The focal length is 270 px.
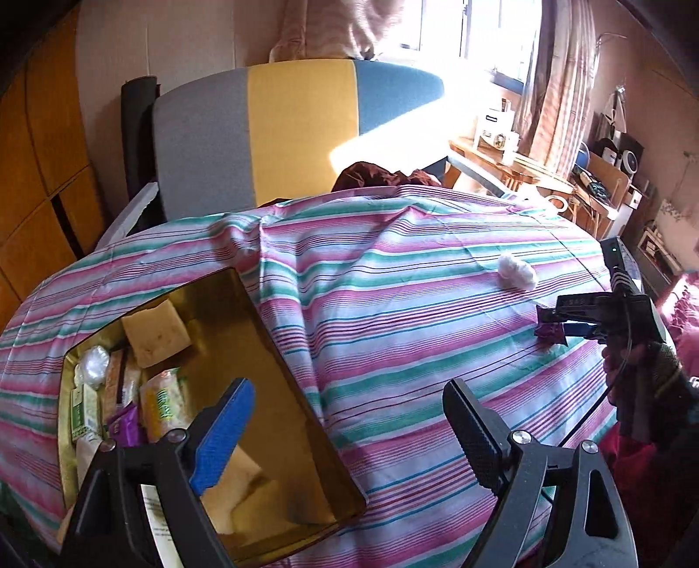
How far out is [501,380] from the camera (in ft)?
0.83

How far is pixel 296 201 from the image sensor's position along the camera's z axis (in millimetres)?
543

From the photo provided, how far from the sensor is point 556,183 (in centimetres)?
83.2

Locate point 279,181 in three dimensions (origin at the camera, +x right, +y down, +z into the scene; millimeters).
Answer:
(-241, -437, 856)

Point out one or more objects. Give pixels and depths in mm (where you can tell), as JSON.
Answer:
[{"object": "purple packet", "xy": [549, 330], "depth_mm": 282}, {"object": "gold tin", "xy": [280, 372]}]

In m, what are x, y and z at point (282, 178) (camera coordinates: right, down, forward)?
(-0.229, -0.450, 0.850)

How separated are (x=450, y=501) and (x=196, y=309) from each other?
33.5 centimetres

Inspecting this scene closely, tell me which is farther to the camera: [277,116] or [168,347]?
[277,116]

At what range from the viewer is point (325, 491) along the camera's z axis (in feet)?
0.59

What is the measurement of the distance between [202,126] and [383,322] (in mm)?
907

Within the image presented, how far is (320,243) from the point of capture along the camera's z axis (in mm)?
401

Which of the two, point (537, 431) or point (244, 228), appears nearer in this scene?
point (537, 431)

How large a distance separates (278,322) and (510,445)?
0.26m

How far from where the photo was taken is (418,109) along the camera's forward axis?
797mm

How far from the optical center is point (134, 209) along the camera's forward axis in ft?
1.94

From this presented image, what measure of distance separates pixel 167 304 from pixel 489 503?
0.37m

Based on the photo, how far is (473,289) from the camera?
13.99 inches

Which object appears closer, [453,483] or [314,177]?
[453,483]
